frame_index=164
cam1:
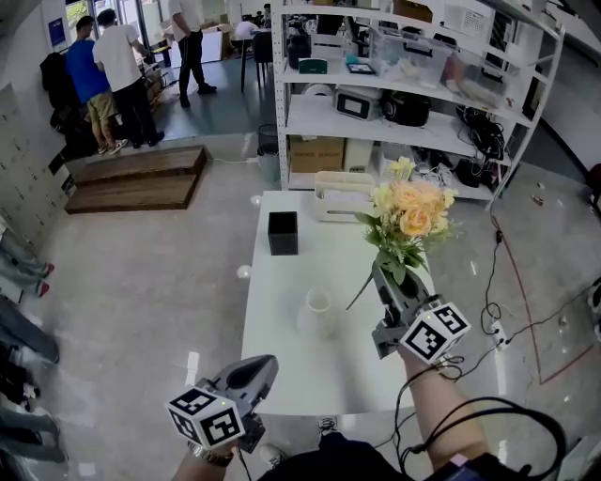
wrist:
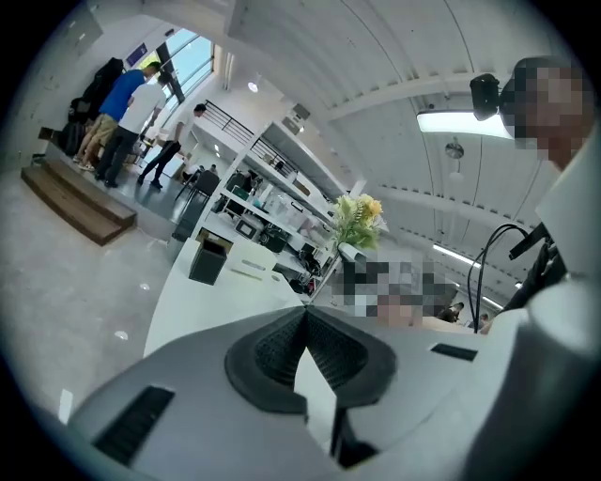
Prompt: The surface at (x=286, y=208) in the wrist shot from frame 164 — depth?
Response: From the look of it, the surface at (x=286, y=208) in the wrist shot from frame 164 is 1.48 m from the camera.

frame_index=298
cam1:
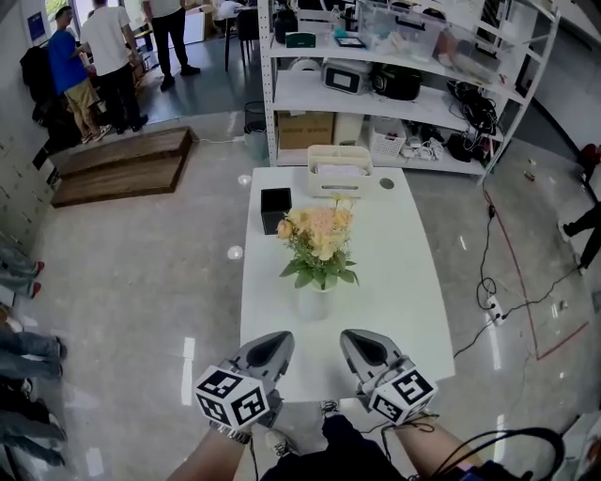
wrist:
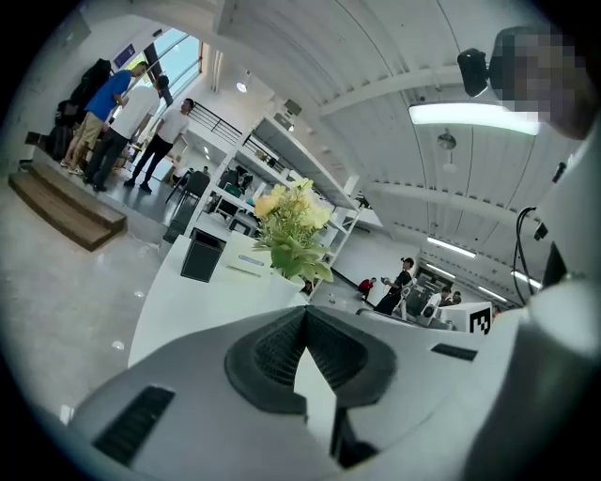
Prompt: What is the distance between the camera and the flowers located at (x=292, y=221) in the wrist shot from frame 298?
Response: Relative to the camera, the flowers located at (x=292, y=221) in the wrist shot from frame 298 sits at a depth of 0.22 m.

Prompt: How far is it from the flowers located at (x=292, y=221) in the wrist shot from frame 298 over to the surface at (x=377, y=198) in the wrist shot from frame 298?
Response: The vector from the flowers located at (x=292, y=221) in the wrist shot from frame 298 to the surface at (x=377, y=198) in the wrist shot from frame 298 has a length of 3.87 m.

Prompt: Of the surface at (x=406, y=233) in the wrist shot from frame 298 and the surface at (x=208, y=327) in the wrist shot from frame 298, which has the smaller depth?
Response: Between the surface at (x=208, y=327) in the wrist shot from frame 298 and the surface at (x=406, y=233) in the wrist shot from frame 298, the nearer to the camera turns out to be the surface at (x=208, y=327) in the wrist shot from frame 298.

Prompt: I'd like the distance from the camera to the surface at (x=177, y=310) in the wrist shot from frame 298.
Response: The distance between the lens and the surface at (x=177, y=310) in the wrist shot from frame 298 is 0.22 m.

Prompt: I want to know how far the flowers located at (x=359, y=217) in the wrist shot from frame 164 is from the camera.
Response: The distance from the camera to the flowers located at (x=359, y=217) in the wrist shot from frame 164 is 0.31 m.

